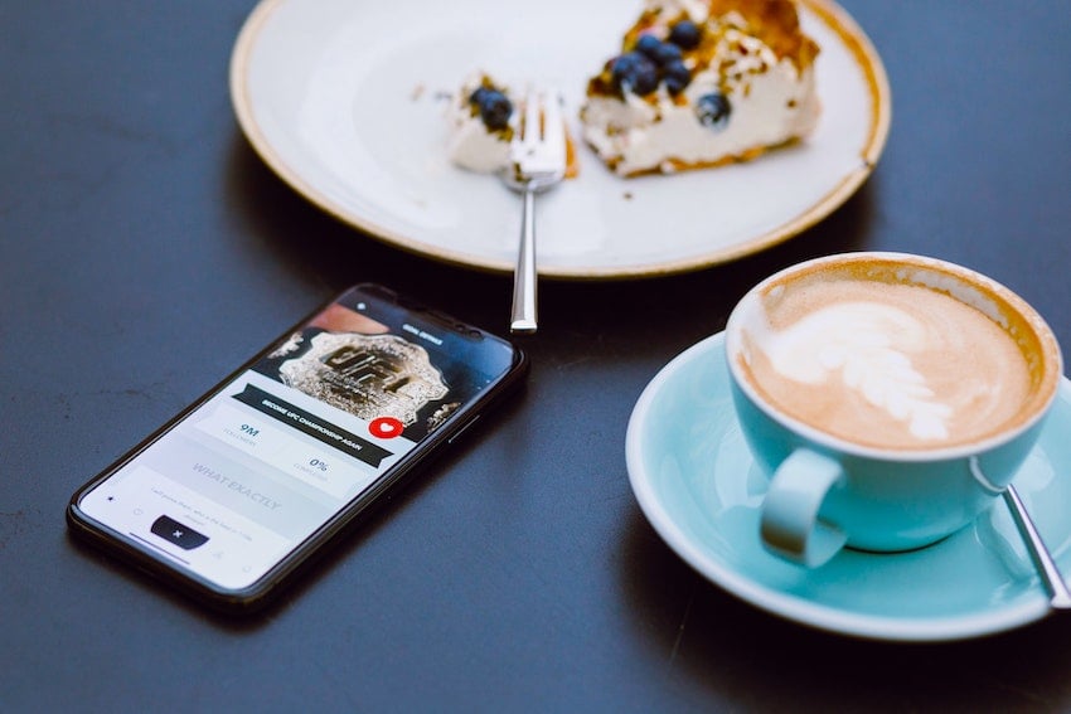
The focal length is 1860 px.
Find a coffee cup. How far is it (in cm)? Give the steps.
Location: (886, 398)
Opposite edges: (755, 456), (1047, 325)
Span in the image = sqrt((1047 - 755)^2 + (456 - 325)^2) = 320 px
Actual span ≈ 8.7 cm
Depth = focal length * actual span / span in the image = 1860 * 8.7 / 320 = 50.6 cm
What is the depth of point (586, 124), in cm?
71.9
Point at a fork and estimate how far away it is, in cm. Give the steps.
Location: (531, 181)
Opposite edges: (518, 330), (543, 93)
Span in the image = sqrt((543 - 518)^2 + (330 - 93)^2) = 238 px
Actual span ≈ 8.8 cm
Depth = focal length * actual span / span in the image = 1860 * 8.8 / 238 = 68.8 cm
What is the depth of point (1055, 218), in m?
0.680
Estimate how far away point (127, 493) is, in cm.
53.7
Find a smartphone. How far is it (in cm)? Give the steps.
Location: (294, 447)
Opposite edges: (116, 553), (490, 334)
Span in the image = sqrt((490 - 116)^2 + (553 - 334)^2) = 433 px
Actual span ≈ 12.9 cm
Depth = focal length * actual span / span in the image = 1860 * 12.9 / 433 = 55.4 cm
